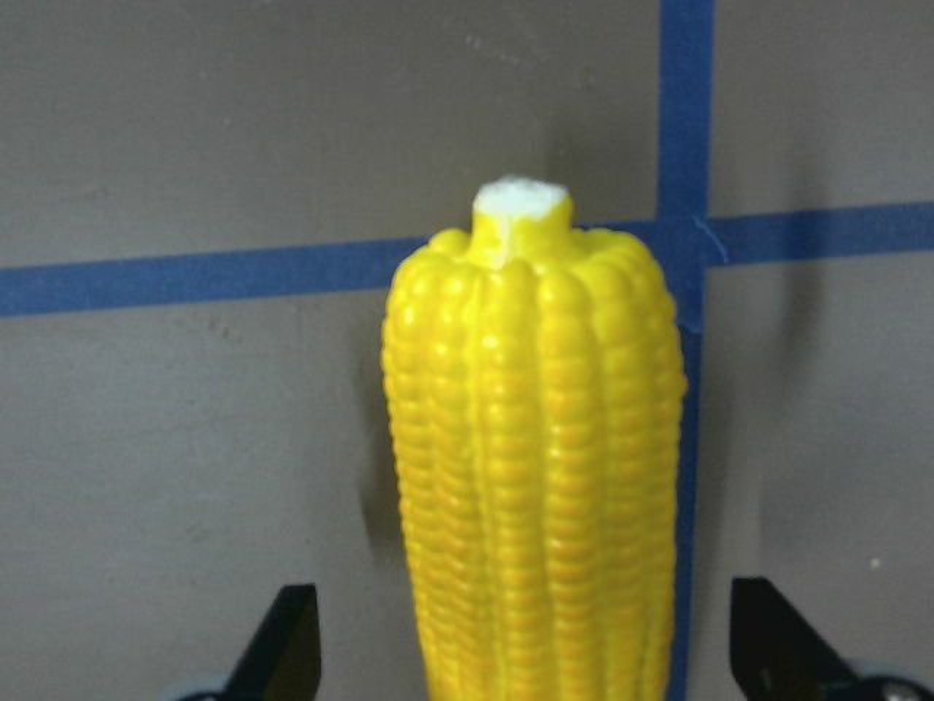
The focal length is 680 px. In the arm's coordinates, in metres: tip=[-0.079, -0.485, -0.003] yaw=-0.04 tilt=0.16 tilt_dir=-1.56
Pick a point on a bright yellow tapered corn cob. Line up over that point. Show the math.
Bright yellow tapered corn cob: pixel (533, 373)
Going straight down, the gripper lands at: (519, 588)
Gap right in the image ≈ -0.002 m
Gap up in the image ≈ 0.070 m
Image right, in the arm's axes = (cos(yaw), sin(yaw)) = (cos(-0.04), sin(-0.04)) = (0.999, -0.040)
Image up, in the arm's axes = (-sin(yaw), cos(yaw)) = (0.040, 0.999)
Move = gap right × image right + gap up × image up = -0.002 × (0.999, -0.040) + 0.070 × (0.040, 0.999) = (0.001, 0.070) m
Target = tip + move = (-0.079, -0.485) + (0.001, 0.070) = (-0.078, -0.415) m
Length of the move = √(0.001² + 0.070²) = 0.070 m
Already lined up (within 0.02 m)? 0.070 ≥ 0.02, so no
